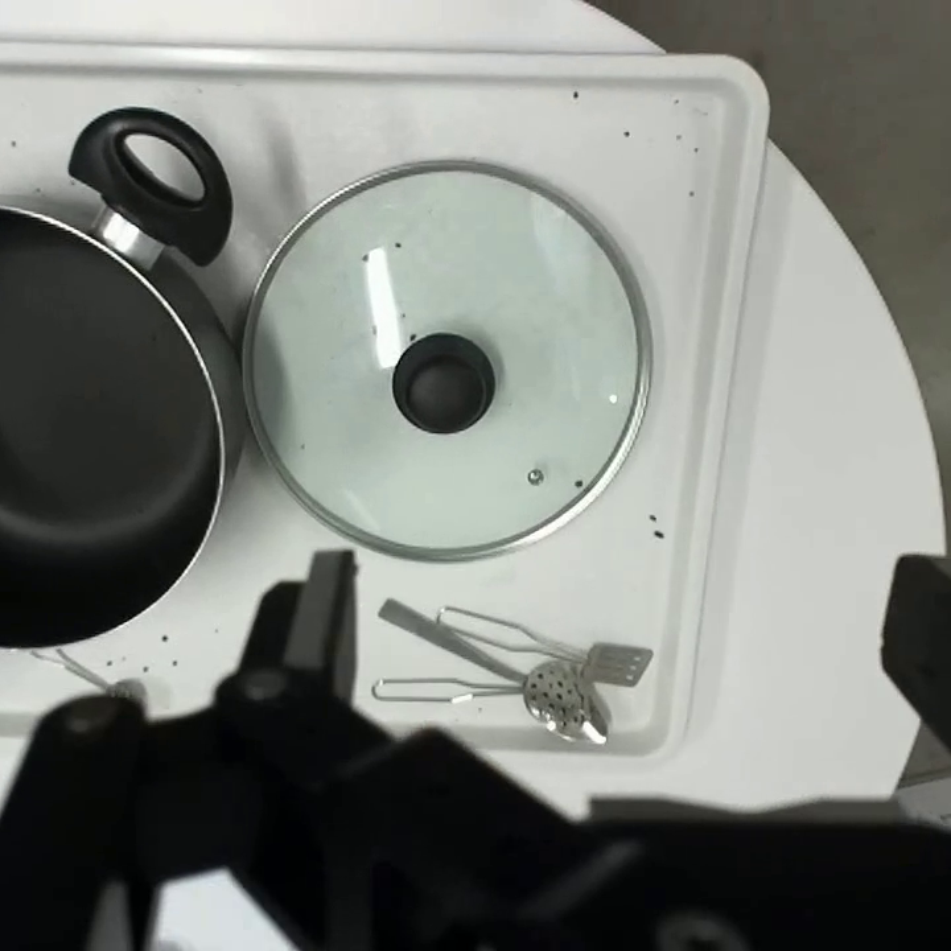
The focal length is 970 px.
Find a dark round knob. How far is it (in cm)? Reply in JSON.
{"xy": [441, 378], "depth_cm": 53.8}
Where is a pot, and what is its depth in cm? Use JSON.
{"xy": [1, 404], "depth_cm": 61.4}
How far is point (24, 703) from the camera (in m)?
0.69
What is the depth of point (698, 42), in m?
1.20
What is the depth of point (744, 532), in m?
0.62
